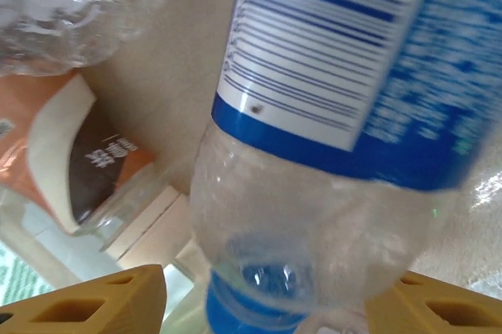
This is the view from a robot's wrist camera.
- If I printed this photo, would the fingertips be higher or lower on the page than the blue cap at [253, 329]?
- Higher.
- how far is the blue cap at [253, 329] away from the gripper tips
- 0.017 meters.
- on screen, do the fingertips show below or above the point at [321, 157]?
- Below.
